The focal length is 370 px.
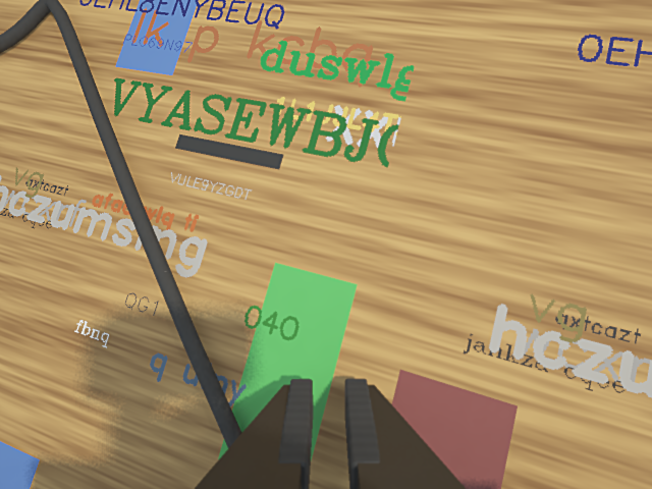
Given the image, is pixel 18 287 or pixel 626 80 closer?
pixel 626 80

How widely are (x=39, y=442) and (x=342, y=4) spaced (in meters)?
0.18

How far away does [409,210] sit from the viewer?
113 millimetres

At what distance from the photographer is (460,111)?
0.12 metres

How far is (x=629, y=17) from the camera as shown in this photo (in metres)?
0.11

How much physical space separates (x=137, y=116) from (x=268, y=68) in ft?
0.17

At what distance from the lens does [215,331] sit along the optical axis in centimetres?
11.8

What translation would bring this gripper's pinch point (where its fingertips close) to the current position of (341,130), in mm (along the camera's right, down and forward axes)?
(4, -79, 20)

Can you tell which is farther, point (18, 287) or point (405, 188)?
point (18, 287)

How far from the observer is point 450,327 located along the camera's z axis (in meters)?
0.10

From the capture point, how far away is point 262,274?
0.389 ft

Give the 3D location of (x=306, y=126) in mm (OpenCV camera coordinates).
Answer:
(-7, -39, 125)

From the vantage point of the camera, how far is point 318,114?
0.12 m

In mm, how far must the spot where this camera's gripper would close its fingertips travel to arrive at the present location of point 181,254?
67

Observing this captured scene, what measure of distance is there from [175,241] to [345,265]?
59 millimetres

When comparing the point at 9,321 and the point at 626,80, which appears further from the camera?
the point at 9,321

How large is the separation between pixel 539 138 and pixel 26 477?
194mm

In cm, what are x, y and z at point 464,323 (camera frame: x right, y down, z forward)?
(3.9, 2.2, 10.5)

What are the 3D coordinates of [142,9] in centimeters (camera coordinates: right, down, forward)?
(-7.3, -9.3, 14.7)

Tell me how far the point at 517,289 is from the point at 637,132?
56 mm

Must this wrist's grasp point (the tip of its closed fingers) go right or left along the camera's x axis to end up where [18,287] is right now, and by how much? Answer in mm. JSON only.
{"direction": "left", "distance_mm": 113}

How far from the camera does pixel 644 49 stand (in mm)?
108

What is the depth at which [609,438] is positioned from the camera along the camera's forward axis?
94mm

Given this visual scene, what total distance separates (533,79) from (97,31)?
163 mm
